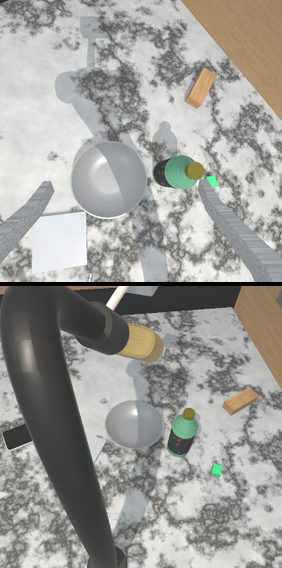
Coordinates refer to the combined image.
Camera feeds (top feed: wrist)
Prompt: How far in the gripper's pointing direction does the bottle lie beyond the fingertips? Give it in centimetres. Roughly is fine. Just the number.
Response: 15

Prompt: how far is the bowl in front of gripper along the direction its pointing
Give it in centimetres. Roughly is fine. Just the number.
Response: 23

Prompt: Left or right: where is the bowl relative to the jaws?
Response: left

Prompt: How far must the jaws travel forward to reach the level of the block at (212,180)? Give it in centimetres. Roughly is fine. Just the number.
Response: 25

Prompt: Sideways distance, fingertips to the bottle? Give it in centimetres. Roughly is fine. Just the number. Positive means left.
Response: -8

